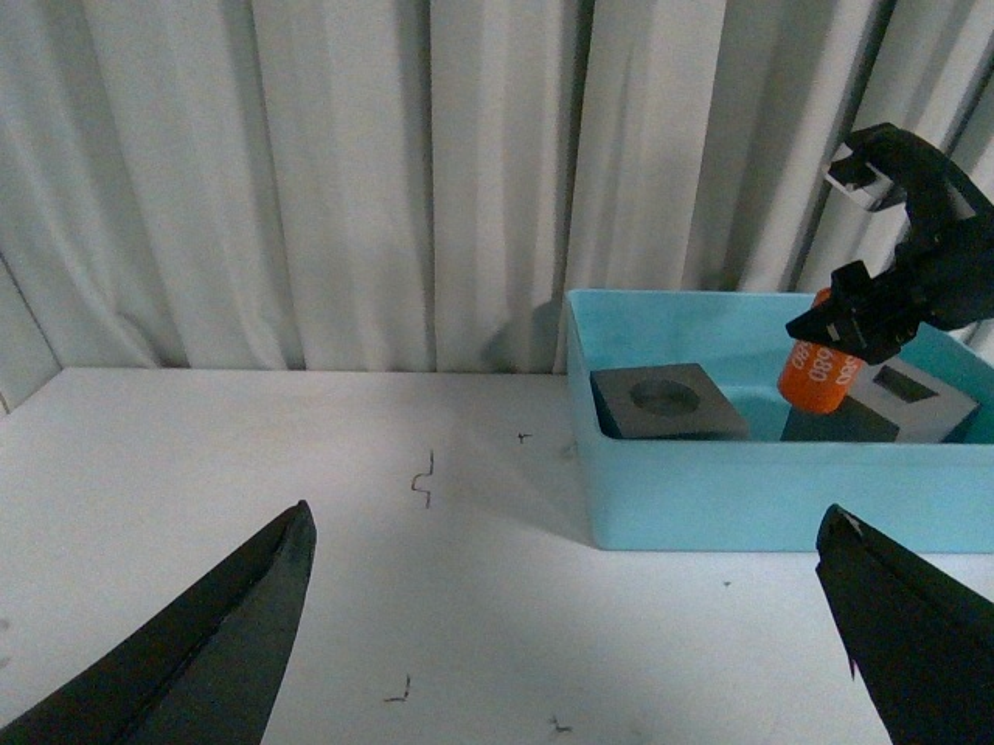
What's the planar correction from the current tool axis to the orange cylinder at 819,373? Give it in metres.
right: 0.215 metres / down: 0.139 metres
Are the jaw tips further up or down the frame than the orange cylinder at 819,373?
down
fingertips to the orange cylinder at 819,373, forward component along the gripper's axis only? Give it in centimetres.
29.4 centimetres
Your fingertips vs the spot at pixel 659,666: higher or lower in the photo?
higher
